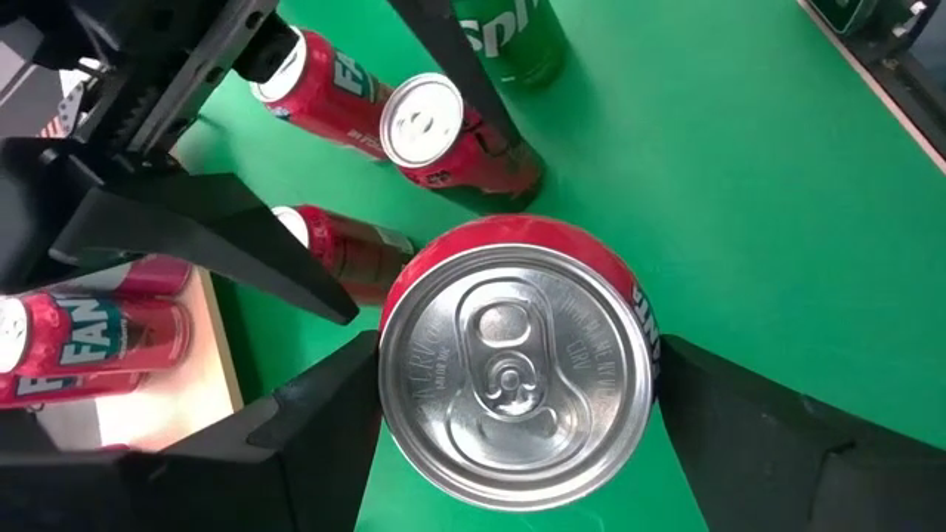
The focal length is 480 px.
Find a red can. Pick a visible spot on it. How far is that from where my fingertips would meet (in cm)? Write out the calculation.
Where the fingertips would meet: pixel (521, 353), depth ≈ 11.0 cm
Red can: pixel (70, 337), depth ≈ 35.7 cm
Forward = object depth - fingertip depth = 35.7 - 11.0 = 24.7 cm
Right of the fingertips ≈ -31.7 cm
Down from the fingertips ≈ 3.2 cm
Distance = √(forward² + right² + down²) = √(24.7² + (-31.7)² + 3.2²) = 40.3 cm
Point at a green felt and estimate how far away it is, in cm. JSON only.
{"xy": [741, 169], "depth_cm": 30.3}
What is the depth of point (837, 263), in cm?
27.5
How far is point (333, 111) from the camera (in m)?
0.342
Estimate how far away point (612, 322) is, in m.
0.090
